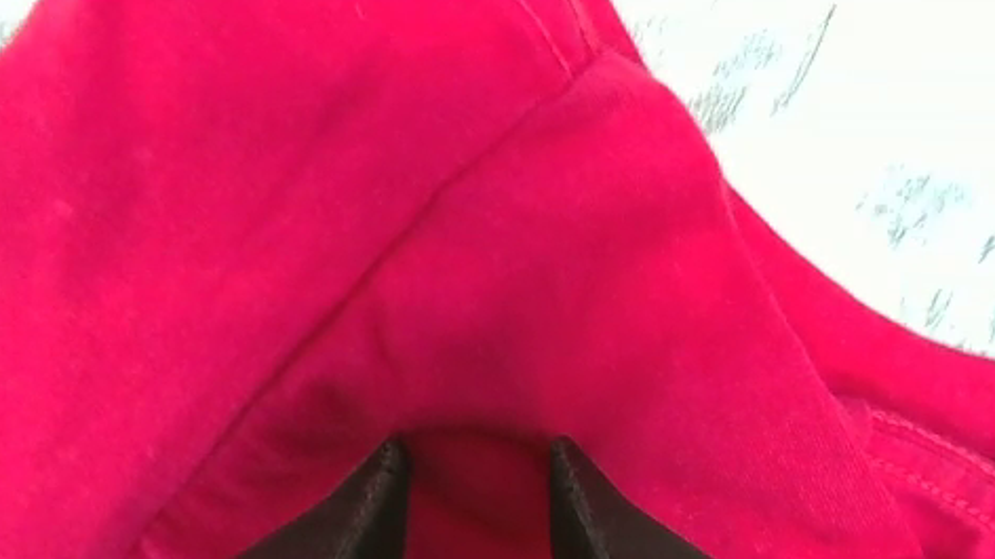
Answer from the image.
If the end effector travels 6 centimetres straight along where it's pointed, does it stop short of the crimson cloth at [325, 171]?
no

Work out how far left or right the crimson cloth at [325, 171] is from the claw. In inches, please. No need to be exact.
left by 1 inch

